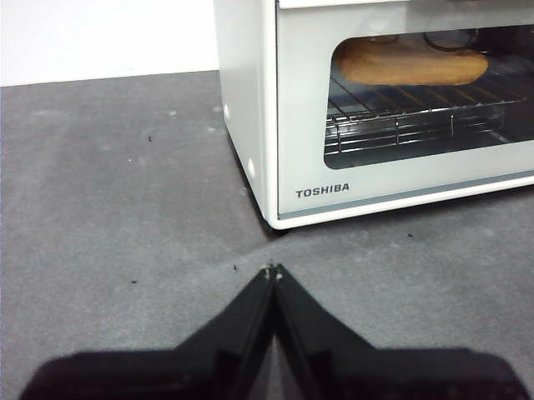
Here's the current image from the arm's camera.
You're looking through the wrist camera. How would you move to aim straight at the corn @ (x=410, y=66) (inches)? No need to be exact.

Go 5 inches to the right and 3 inches up.

Measured only along the gripper's pointing direction, how far away from the fingertips is the corn @ (x=410, y=66) (inches)? No need to be exact.

Looks like 10 inches.

